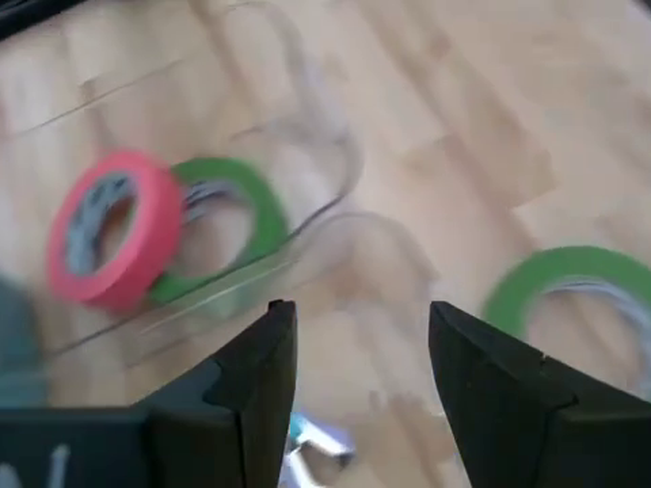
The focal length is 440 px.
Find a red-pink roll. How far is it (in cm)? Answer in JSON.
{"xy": [107, 286], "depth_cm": 28.0}
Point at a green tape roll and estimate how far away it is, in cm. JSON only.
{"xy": [562, 265], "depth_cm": 27.1}
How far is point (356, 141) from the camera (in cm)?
35.6
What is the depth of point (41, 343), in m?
0.33
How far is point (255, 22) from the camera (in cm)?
42.4
